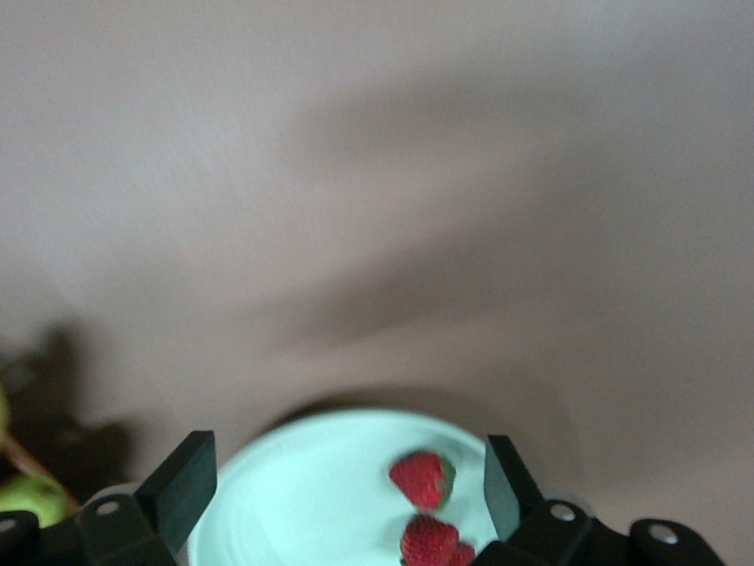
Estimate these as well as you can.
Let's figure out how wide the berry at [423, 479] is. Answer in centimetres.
3.1 centimetres
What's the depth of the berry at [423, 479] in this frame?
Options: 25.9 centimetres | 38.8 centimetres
25.9 centimetres
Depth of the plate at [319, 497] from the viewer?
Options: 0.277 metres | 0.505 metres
0.277 metres
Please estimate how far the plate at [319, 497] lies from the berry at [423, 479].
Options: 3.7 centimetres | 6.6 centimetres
6.6 centimetres
